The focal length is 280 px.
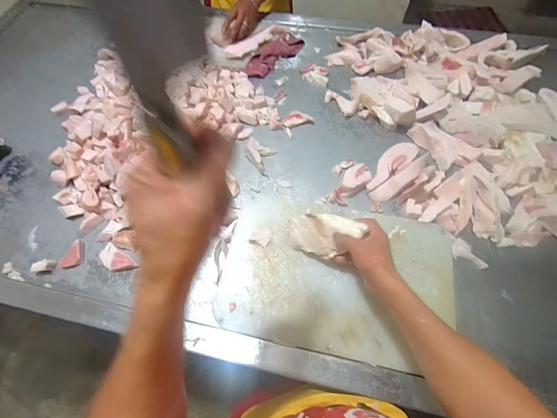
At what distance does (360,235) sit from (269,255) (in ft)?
0.640

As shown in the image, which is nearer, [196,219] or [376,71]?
[196,219]

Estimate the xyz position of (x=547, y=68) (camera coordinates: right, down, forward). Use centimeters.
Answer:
(88.5, -46.1, 92.7)

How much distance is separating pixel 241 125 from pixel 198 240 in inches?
24.15

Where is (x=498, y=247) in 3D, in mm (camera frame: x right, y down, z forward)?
(465, 82, 596)

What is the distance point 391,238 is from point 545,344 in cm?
33.1

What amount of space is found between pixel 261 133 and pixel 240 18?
42.3cm

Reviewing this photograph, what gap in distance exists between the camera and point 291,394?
54.0cm

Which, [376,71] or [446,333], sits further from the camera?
[376,71]

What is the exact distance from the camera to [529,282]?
1.885 ft

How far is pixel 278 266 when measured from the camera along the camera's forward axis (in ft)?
1.909

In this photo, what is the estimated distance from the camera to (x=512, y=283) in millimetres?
569

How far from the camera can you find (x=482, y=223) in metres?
0.604

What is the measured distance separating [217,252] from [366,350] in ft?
1.141

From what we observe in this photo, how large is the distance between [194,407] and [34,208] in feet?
3.157

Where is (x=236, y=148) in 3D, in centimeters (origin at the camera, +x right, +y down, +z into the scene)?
(-10.8, -15.7, 73.2)

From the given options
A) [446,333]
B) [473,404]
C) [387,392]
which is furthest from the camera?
[387,392]

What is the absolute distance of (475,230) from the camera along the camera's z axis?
0.616 m

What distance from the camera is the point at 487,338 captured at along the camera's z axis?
0.528 m

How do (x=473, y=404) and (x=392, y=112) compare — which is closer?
(x=473, y=404)

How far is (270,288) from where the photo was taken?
0.562 m

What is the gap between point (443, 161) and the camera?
0.675 metres

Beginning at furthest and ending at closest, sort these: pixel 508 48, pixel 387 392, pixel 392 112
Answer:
pixel 508 48 > pixel 392 112 > pixel 387 392
